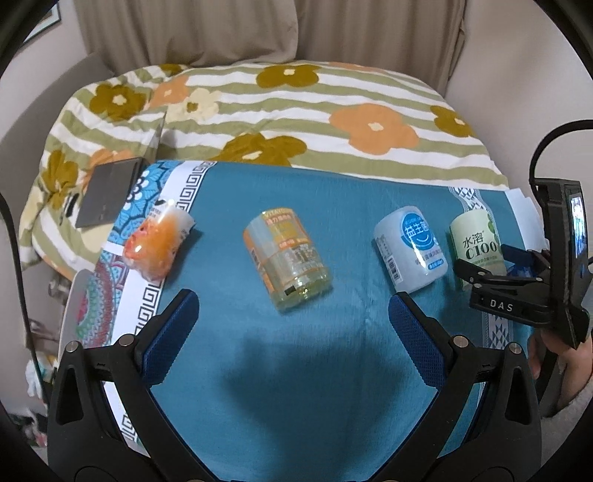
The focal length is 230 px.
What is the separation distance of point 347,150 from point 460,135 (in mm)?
480

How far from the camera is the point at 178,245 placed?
0.23 meters

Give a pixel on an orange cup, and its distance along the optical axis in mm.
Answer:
(158, 247), 201 mm

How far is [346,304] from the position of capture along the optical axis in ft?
0.71

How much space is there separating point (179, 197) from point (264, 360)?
235 millimetres

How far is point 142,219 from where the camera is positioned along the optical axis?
10.73 inches

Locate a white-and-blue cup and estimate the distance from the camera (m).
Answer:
[410, 248], 0.187 m

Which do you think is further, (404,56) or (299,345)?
(404,56)

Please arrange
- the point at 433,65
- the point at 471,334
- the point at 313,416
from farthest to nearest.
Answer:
1. the point at 433,65
2. the point at 471,334
3. the point at 313,416

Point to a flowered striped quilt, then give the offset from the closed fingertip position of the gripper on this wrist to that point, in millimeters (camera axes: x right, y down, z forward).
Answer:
(297,111), offset (7, -408, 547)

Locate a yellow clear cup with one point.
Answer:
[287, 256]

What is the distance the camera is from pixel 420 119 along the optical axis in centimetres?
68.1

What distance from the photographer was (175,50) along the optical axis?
895 mm

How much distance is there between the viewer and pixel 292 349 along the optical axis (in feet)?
0.65

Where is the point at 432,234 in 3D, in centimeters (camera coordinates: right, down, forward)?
(13.5, 0.8, 19.5)

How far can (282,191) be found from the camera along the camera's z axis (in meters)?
0.29

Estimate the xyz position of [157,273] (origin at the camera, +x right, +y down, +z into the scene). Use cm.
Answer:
(-14.2, 4.8, 20.2)

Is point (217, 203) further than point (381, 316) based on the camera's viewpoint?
Yes

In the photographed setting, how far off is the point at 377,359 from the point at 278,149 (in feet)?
1.80

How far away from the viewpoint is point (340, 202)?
0.28 meters

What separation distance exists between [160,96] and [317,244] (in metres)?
1.08

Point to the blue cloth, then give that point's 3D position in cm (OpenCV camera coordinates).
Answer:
(297, 371), at (0.2, 13.7, 18.6)
